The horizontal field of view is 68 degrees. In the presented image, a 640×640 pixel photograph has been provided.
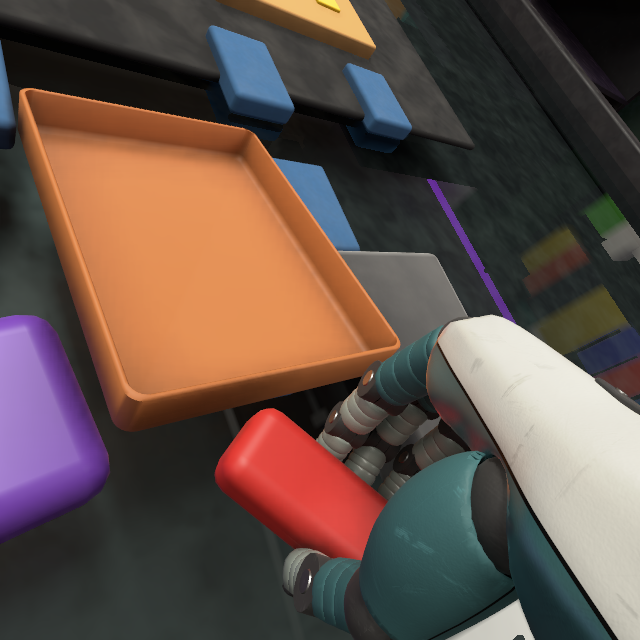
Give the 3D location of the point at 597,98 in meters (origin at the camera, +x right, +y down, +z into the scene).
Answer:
(0.690, -0.551, 1.179)

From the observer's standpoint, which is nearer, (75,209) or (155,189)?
(75,209)

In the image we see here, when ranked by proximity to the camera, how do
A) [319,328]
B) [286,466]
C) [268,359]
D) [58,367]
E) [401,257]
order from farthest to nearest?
[401,257] > [319,328] > [268,359] > [58,367] > [286,466]

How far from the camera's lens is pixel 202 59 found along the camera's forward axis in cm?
41.8

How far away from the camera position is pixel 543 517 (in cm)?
7.5

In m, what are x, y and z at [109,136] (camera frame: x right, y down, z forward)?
(-0.142, -0.124, 0.321)

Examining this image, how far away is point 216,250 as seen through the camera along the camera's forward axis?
29.8cm

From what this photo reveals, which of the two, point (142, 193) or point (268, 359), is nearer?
point (268, 359)

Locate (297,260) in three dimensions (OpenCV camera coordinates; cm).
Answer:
(-1.6, -4.1, 33.0)

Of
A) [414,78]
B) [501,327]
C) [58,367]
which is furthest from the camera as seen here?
[414,78]

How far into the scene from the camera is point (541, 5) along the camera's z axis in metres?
3.121

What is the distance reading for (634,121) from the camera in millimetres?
3524

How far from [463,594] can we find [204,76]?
44.0 cm

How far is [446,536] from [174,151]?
0.335 m

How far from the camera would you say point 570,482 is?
75 mm

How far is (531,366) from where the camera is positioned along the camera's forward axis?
0.105 metres

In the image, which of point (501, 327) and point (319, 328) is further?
point (319, 328)

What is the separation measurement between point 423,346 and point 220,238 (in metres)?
0.195

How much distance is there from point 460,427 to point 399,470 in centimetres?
9.0

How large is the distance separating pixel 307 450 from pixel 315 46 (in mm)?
526

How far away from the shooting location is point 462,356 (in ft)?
0.394

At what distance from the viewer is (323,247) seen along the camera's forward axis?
321 mm
